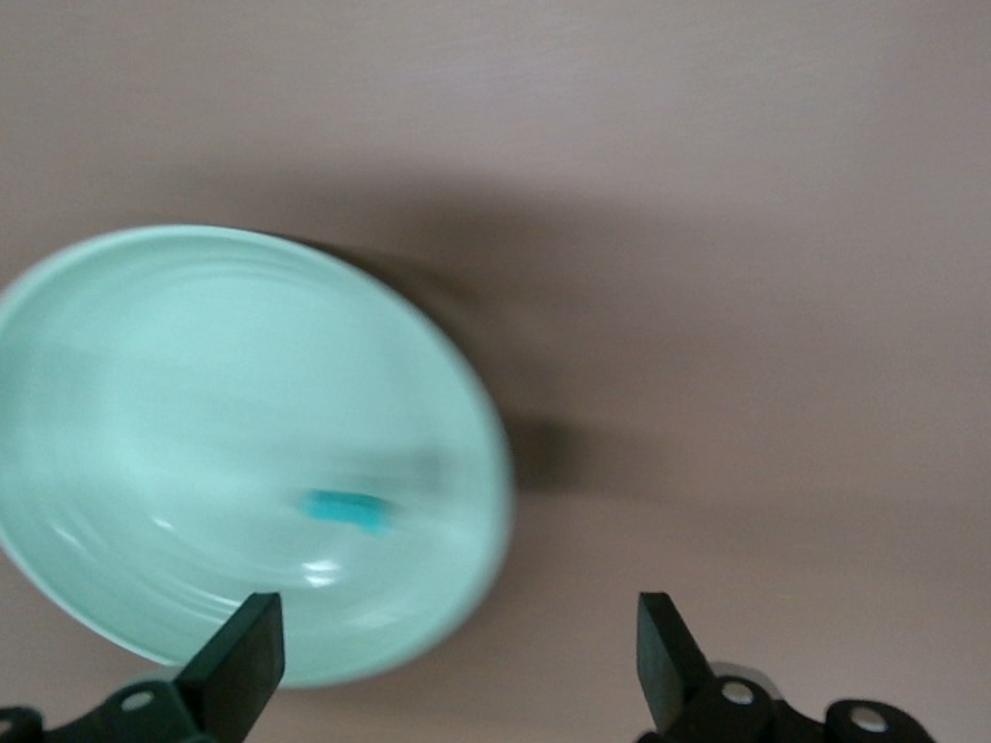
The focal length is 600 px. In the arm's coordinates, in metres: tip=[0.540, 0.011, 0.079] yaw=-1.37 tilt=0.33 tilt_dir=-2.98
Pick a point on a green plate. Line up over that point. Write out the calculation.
Green plate: pixel (188, 389)
Where the gripper would land: (474, 467)
Offset right in the image ~ -0.110 m
Offset up in the image ~ 0.028 m
Image right, in the arm's axes = (cos(yaw), sin(yaw)) = (cos(-1.37), sin(-1.37)) = (0.199, -0.980)
Image up, in the arm's axes = (-sin(yaw), cos(yaw)) = (0.980, 0.199)
Move = offset right * image right + offset up * image up = -0.110 * (0.199, -0.980) + 0.028 * (0.980, 0.199) = (0.006, 0.113) m
Target = tip + move = (0.540, 0.011) + (0.006, 0.113) = (0.546, 0.124) m
Distance to move = sqrt(0.006**2 + 0.113**2) = 0.113 m
Lined up to begin with (within 0.02 m)? 0.113 >= 0.02, so no
